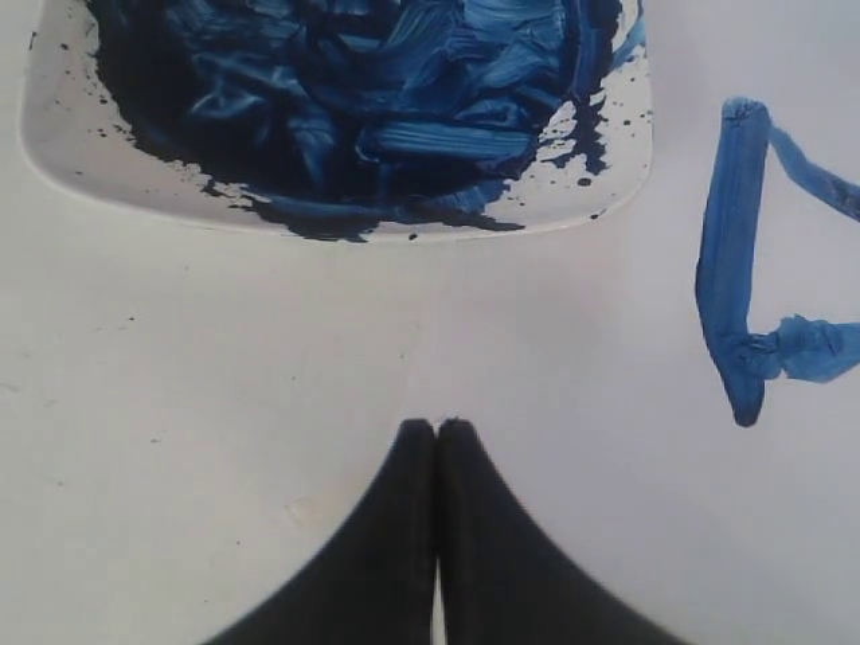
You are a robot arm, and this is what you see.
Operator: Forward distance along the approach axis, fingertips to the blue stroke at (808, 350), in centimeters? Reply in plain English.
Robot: In the pointing direction, the distance still to close between the jaws and the blue stroke at (808, 350) is 13cm.
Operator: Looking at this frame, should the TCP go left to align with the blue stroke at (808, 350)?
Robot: no
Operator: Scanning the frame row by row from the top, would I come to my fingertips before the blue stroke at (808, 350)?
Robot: No.
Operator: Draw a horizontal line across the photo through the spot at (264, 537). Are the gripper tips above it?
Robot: Yes.
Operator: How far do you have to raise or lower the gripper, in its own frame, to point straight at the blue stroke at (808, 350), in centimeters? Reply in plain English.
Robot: The up/down move of the end effector in its own frame that lines it up with the blue stroke at (808, 350) is 4cm down.
